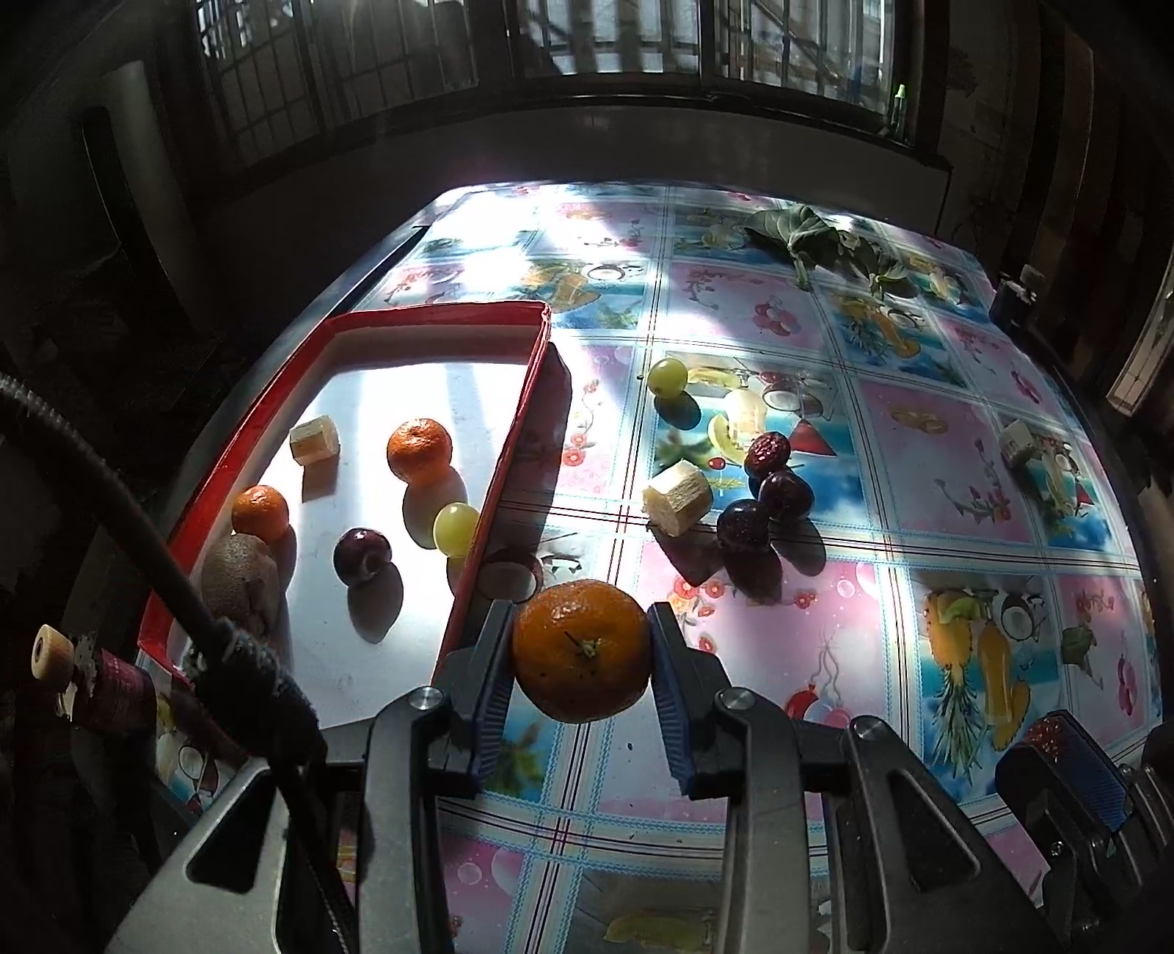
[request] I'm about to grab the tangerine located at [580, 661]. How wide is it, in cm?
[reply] Approximately 3.3 centimeters.
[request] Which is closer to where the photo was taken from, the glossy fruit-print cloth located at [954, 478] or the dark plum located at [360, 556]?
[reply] The dark plum.
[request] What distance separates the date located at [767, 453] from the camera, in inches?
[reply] Approximately 8.5 inches.
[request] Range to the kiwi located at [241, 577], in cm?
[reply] Approximately 16.8 centimeters.
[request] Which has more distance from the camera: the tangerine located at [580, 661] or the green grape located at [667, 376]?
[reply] The green grape.
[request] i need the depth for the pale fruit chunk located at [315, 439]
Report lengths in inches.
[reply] Approximately 9.5 inches.
